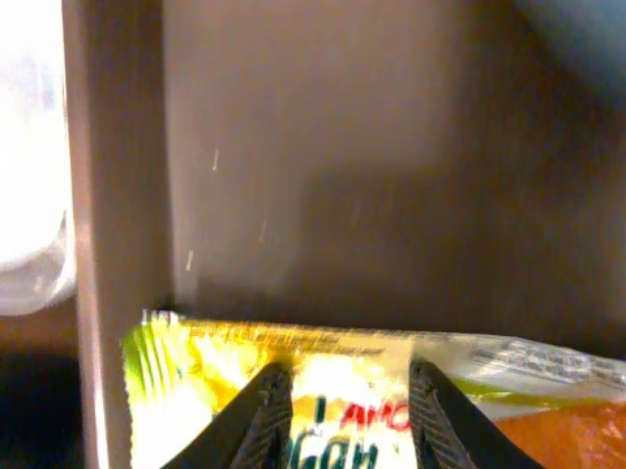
Query: Pixel (151, 179) and pixel (136, 154): distance? (in m) Answer in JSON.
Result: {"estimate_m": 0.007}
Query: Between pixel (31, 59) and pixel (347, 374), what's the distance? (in m) Answer in JSON.
Result: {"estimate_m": 0.102}
Query: How far away from the viewer does pixel (347, 374) sit? (in m) Answer in JSON.
Result: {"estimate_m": 0.093}
Query: Depth to pixel (151, 179), please. (in m) Answer in JSON.
Result: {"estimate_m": 0.107}
Query: What distance is there between pixel (537, 274) and pixel (467, 427)? (in m) Answer in JSON.
Result: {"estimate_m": 0.041}
Query: What's the depth of pixel (537, 274) in this frame? (in m) Answer in JSON.
Result: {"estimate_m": 0.088}
Query: Next: pixel (467, 427) or pixel (136, 154), which is closer to the camera? Answer in JSON.
Result: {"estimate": "pixel (467, 427)"}
Query: From the camera's point of view, is pixel (31, 59) more than 0.2 m away? Answer in JSON.
Result: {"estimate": false}
